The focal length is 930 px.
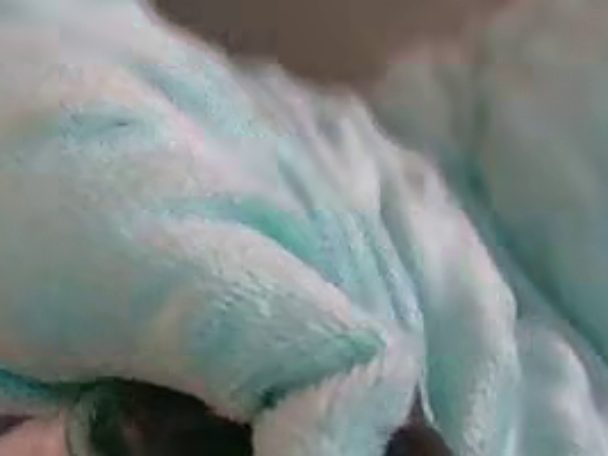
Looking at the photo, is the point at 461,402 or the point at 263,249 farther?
the point at 461,402

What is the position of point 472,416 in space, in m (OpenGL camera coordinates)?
(0.021, -0.023, -0.114)

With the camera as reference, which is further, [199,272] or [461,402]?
[461,402]

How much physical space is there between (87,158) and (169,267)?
18 mm

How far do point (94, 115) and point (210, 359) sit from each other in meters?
0.033

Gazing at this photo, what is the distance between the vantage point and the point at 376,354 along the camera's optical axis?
71 mm

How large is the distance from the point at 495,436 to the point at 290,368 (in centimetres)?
5.5

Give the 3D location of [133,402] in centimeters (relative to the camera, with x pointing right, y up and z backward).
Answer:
(-1.4, -1.5, -7.5)

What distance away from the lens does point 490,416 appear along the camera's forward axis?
0.116 m

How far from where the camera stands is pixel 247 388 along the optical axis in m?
0.067

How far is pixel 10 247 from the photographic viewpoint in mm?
82

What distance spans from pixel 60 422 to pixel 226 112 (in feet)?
0.136

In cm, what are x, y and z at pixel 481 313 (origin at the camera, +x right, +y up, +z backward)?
(2.3, -1.1, -12.3)

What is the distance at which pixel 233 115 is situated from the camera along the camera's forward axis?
109 mm

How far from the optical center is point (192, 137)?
9.3cm

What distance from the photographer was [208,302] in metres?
0.071

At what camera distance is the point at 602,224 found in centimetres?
14.9

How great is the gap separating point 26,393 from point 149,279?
0.022 m

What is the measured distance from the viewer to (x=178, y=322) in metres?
0.070
